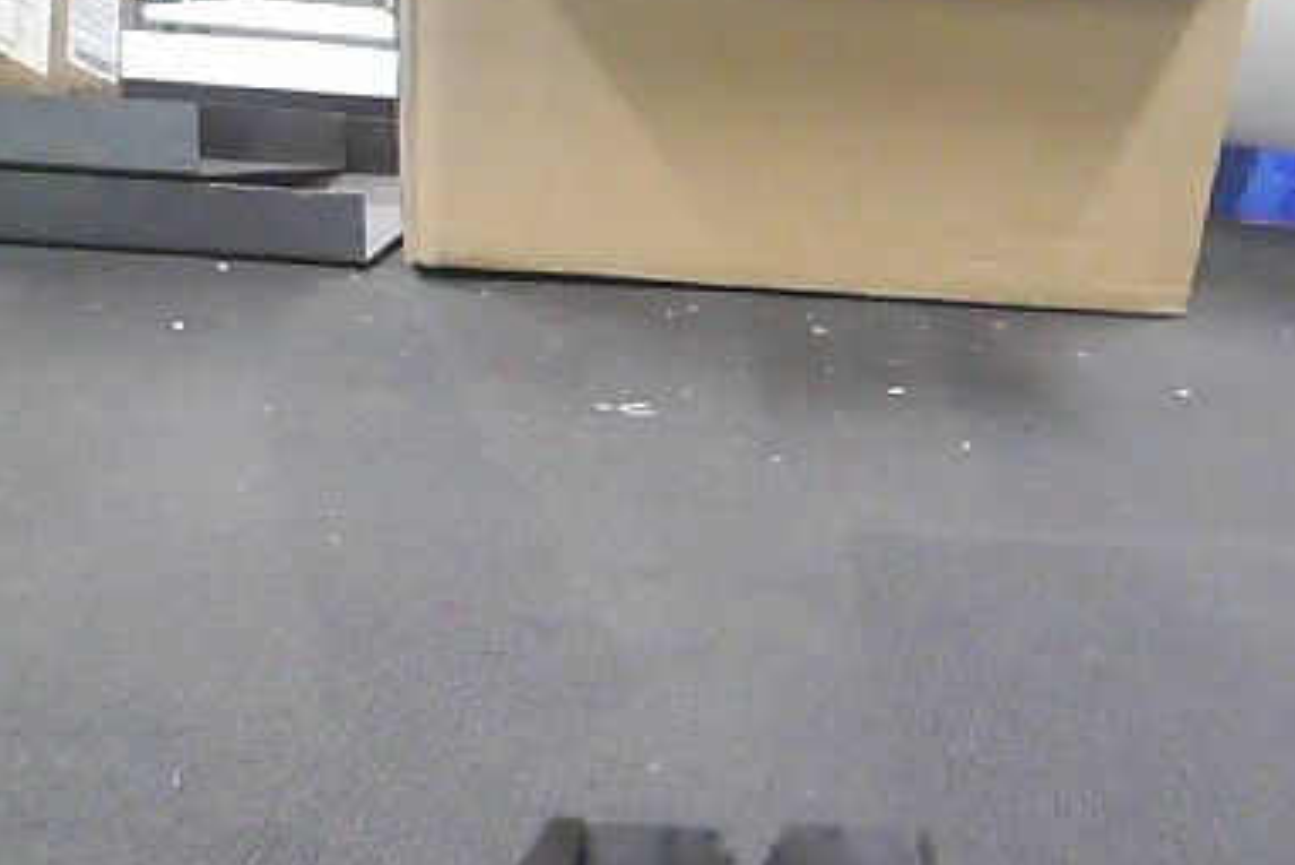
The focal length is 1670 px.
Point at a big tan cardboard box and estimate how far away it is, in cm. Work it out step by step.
Position in the image: (937, 76)
Endpoints: (405, 76), (1232, 76)
Size in the image = 1232 - 405 = 827 px
True size ≈ 44.8 cm
Depth = focal length × true size / size in the image = 1670 × 44.8 / 827 = 90.5 cm
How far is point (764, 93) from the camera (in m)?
0.903
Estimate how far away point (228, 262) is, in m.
0.933
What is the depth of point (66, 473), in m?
0.611
